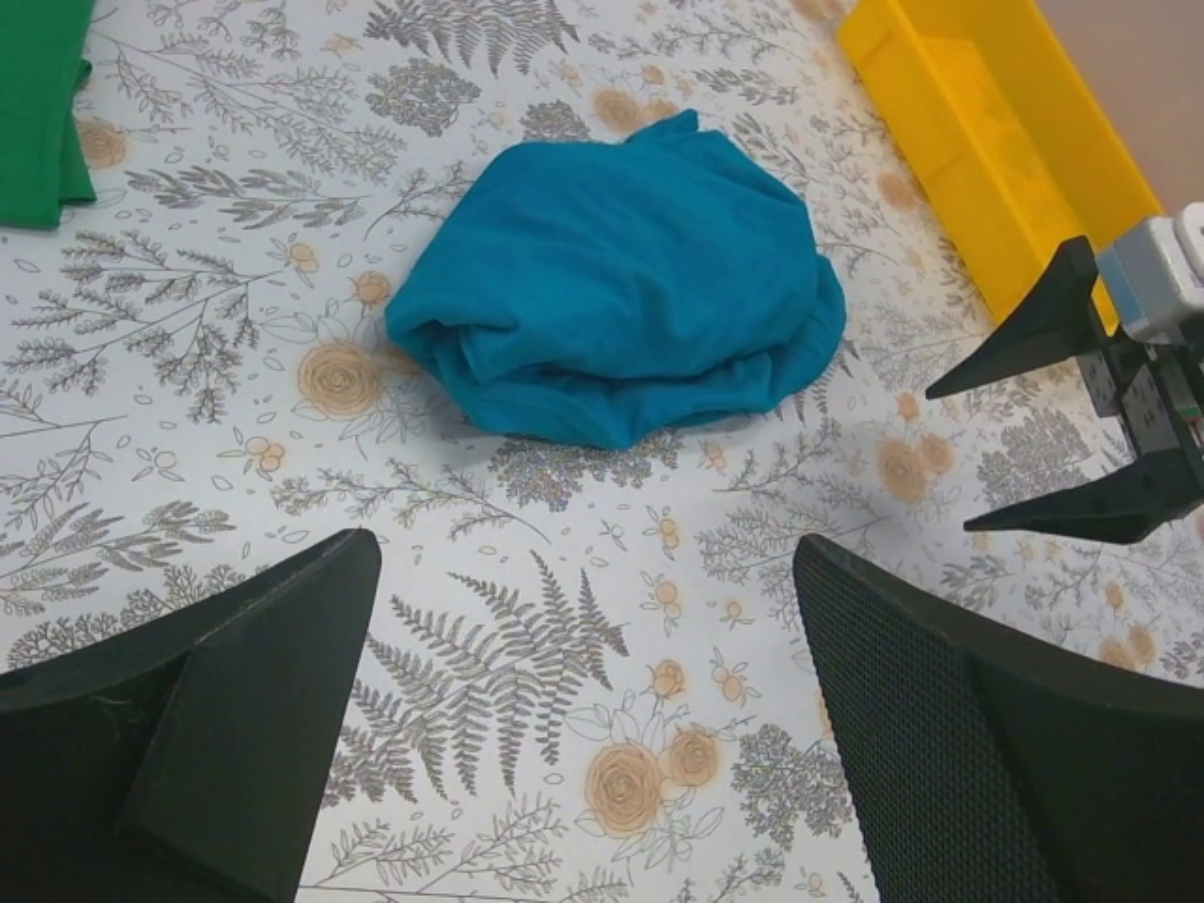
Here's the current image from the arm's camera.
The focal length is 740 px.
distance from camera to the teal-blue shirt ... 36.5 centimetres
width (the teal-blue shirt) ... 16.7 centimetres
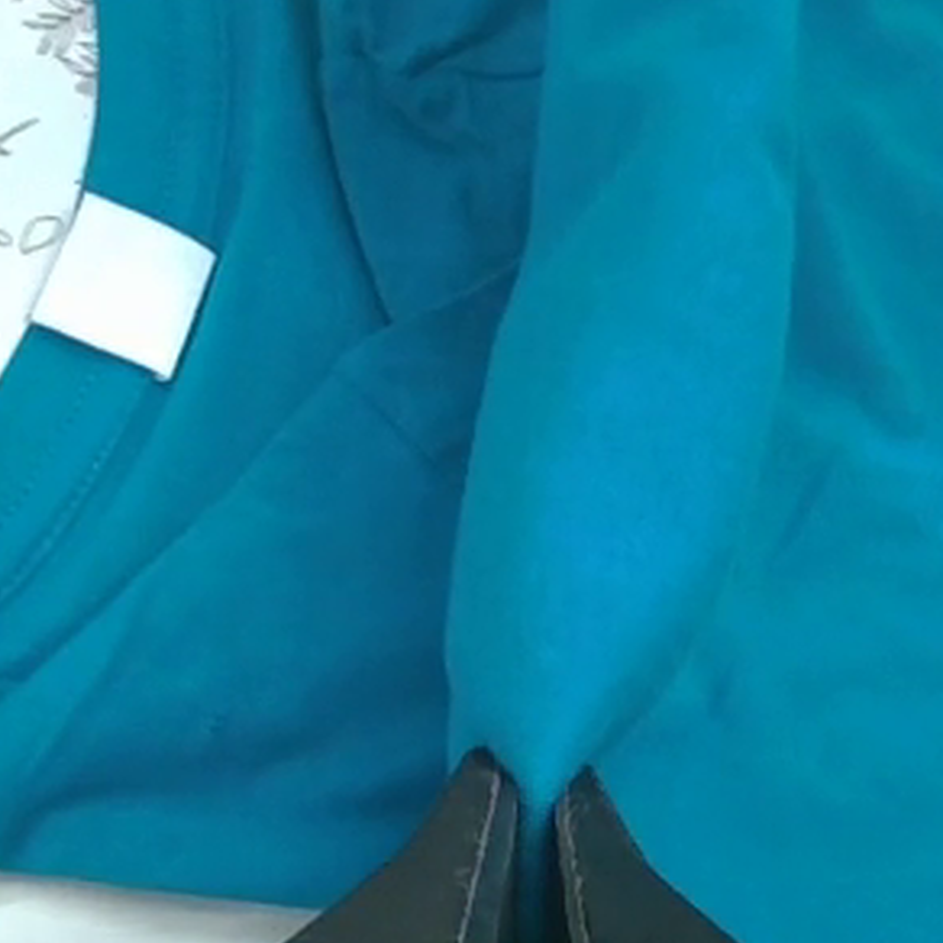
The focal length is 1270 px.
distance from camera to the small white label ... 22.0 centimetres
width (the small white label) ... 2.5 centimetres
